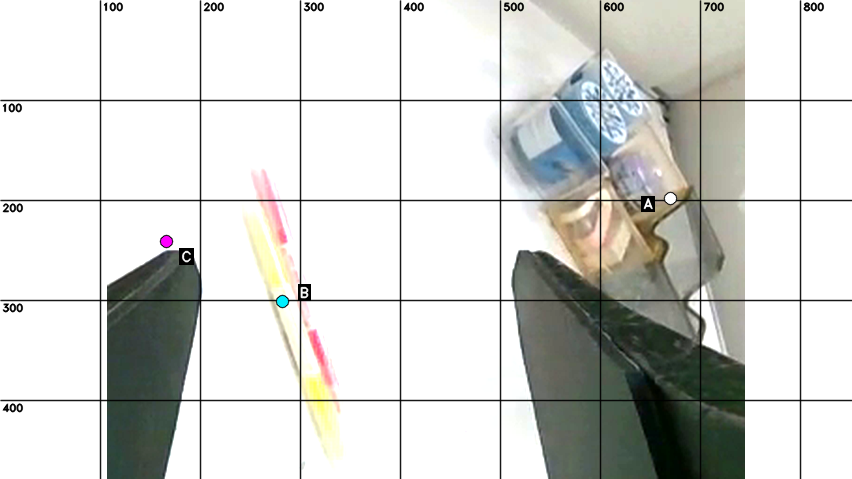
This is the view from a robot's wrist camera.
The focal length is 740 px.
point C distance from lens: 34.1 cm
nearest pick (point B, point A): point B
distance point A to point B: 43.8 cm
